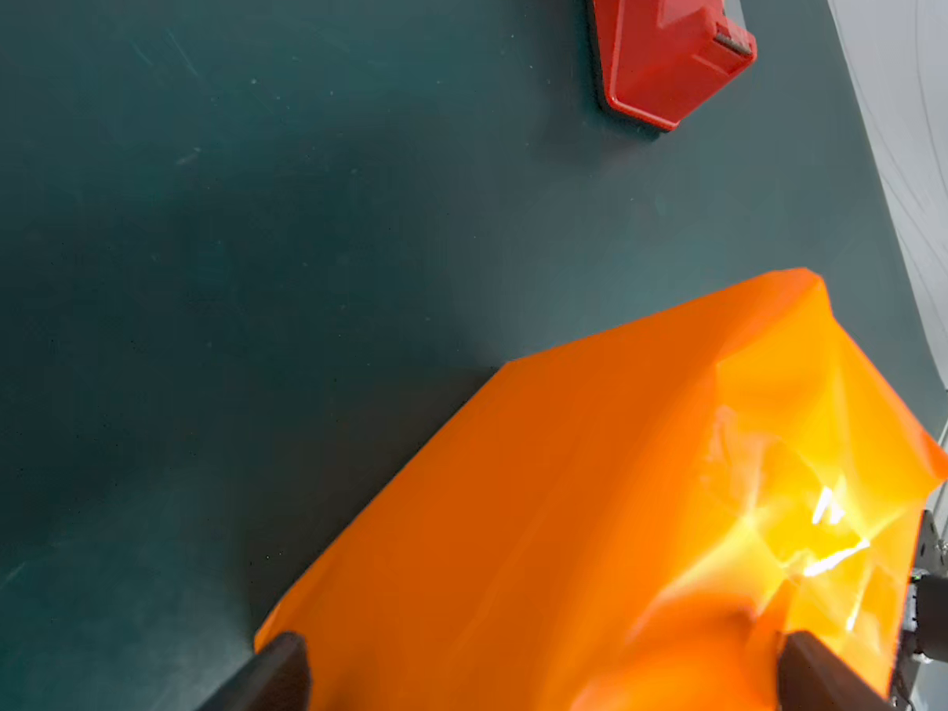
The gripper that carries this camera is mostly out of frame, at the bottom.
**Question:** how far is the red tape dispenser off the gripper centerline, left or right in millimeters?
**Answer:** right by 65 mm

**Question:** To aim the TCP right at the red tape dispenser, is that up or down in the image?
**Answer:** up

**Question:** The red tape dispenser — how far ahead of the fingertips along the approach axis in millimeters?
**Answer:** 231 mm

